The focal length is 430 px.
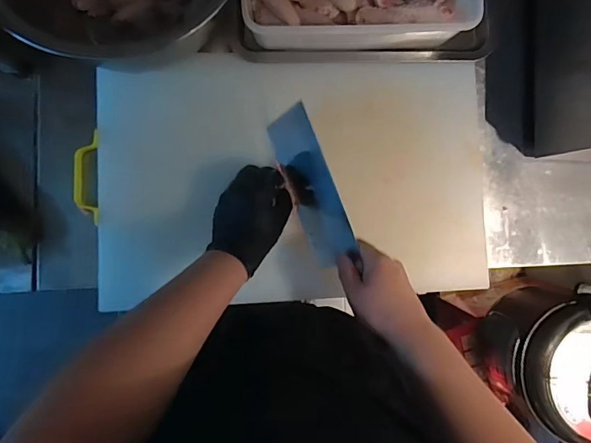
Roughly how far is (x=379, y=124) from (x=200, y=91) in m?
0.255

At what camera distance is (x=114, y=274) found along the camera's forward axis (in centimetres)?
58.0

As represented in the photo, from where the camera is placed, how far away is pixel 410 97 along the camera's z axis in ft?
1.902

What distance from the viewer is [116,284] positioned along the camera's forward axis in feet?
1.901

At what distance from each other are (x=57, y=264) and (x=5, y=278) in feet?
0.200

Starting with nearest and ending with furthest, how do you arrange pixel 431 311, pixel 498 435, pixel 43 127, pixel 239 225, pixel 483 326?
pixel 498 435
pixel 239 225
pixel 43 127
pixel 483 326
pixel 431 311

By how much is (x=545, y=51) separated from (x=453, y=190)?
0.238m

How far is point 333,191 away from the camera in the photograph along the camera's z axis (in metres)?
0.512

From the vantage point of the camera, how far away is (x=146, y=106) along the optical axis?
0.575 m

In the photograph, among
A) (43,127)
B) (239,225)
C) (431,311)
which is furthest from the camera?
(431,311)

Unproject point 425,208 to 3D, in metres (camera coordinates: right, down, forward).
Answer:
(0.186, -0.020, 0.608)

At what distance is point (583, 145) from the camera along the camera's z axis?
0.513 meters

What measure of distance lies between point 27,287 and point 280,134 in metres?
0.393

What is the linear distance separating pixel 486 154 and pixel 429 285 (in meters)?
0.210

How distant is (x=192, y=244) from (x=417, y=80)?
38.6 centimetres

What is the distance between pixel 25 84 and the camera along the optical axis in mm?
576

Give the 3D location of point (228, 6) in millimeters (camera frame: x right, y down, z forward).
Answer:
(-89, -287, 547)

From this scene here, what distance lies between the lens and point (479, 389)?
1.418ft

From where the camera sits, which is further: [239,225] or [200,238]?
[200,238]

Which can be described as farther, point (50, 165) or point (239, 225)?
point (50, 165)

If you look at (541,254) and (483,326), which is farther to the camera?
(483,326)

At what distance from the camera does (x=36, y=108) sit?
22.74 inches

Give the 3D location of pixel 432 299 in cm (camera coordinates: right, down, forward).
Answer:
(39.9, 22.0, 125.9)
